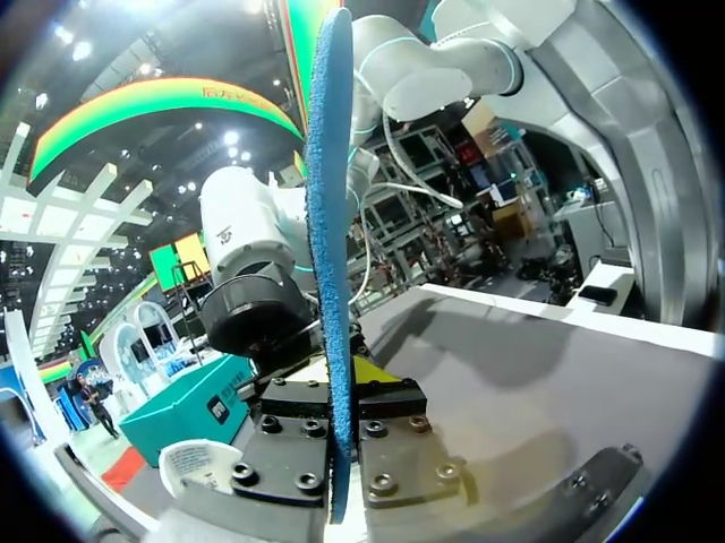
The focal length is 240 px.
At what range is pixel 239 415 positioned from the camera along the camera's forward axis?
43.9cm

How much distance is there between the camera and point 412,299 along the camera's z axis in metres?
0.807

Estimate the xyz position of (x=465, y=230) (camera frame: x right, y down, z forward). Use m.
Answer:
(1.391, -0.511, 2.770)

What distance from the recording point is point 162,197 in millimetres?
4497

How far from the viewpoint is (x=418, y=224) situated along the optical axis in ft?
7.738

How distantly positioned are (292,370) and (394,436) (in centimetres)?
15.1

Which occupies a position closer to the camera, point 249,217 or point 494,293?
point 249,217

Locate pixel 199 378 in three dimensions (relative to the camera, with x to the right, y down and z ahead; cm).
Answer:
(-50.7, 35.4, 61.0)

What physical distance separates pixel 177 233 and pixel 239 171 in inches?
307.03

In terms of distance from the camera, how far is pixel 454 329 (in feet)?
1.441

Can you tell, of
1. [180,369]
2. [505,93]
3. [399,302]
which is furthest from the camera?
[180,369]

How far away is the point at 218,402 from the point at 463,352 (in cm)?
50.0

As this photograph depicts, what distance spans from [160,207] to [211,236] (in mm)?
6953

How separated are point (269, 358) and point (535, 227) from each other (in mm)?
3757

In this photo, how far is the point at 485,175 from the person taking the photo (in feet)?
13.369

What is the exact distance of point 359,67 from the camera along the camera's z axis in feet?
0.837

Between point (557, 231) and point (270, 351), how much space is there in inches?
93.83

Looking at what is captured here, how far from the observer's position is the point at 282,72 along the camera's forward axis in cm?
356.4

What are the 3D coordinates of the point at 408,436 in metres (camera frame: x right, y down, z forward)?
(0.017, 0.052, 0.061)

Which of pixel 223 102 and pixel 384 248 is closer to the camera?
pixel 384 248

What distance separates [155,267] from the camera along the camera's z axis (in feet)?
16.669

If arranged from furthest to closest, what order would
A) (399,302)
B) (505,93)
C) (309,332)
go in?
(399,302)
(505,93)
(309,332)

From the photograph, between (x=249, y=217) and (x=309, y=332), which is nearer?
(x=309, y=332)
